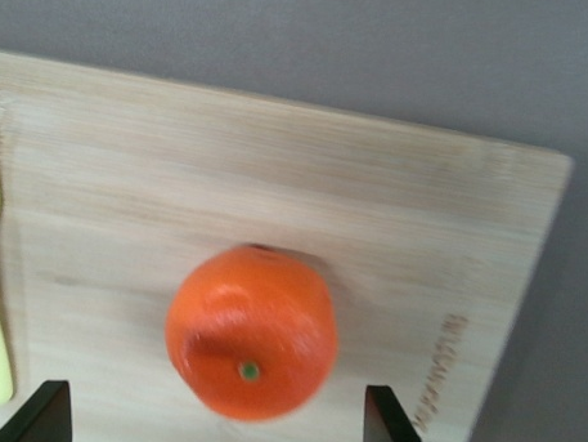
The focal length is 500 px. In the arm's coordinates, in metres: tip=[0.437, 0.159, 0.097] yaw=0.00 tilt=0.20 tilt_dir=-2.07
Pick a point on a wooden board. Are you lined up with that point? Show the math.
Wooden board: pixel (220, 193)
Spot straight below the gripper: (232, 355)
Offset right in the picture ≈ -0.011 m
Offset up in the picture ≈ 0.055 m
Picture right, in the arm's axes = (cos(yaw), sin(yaw)) = (cos(0.00), sin(0.00)) = (1.000, 0.000)
Picture up, in the arm's axes = (-sin(yaw), cos(yaw)) = (0.000, 1.000)
Move = offset right · picture right + offset up · picture up = -0.011 · (1.000, 0.000) + 0.055 · (0.000, 1.000) = (-0.011, 0.055) m
Goal = tip + move = (0.437, 0.159) + (-0.011, 0.055) = (0.426, 0.214) m
Distance to move = √((-0.011)² + 0.055²) = 0.056 m
Lined up (within 0.02 m)? 0.056 ≥ 0.02, so no
